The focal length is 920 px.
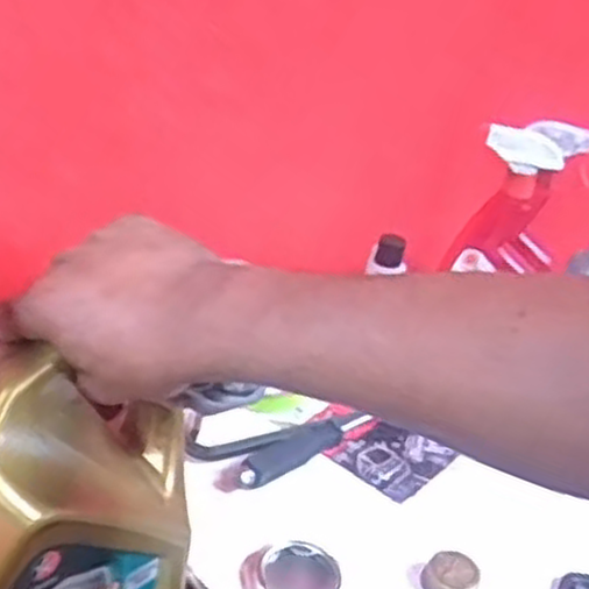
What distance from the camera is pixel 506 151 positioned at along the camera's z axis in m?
0.94

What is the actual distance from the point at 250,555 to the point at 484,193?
465mm

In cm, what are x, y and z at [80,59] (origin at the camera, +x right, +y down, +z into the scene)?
(-21.1, -23.1, 91.5)

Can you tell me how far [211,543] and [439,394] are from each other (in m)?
0.40

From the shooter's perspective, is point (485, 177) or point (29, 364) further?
point (485, 177)

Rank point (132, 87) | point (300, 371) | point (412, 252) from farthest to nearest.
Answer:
point (412, 252) → point (132, 87) → point (300, 371)

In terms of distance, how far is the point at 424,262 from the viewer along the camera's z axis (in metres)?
1.11

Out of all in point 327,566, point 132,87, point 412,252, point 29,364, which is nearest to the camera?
point 29,364

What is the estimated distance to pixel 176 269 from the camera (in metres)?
0.44

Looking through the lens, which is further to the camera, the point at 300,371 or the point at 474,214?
the point at 474,214

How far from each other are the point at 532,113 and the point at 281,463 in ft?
1.44

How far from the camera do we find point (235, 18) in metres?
0.94

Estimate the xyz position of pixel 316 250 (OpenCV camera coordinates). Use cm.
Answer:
(2.5, -5.2, 113.4)

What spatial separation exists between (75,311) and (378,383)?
0.495 feet

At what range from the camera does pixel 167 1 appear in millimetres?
912

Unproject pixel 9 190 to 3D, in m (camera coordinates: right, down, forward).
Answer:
(-0.299, -0.110, 0.956)

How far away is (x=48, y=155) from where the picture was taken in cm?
95.4

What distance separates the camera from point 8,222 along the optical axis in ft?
3.19

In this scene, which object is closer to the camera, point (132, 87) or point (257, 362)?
point (257, 362)

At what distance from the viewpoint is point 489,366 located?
14.00 inches

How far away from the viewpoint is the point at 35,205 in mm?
973

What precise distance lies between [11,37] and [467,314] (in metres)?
0.67

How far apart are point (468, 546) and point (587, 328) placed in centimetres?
47.7
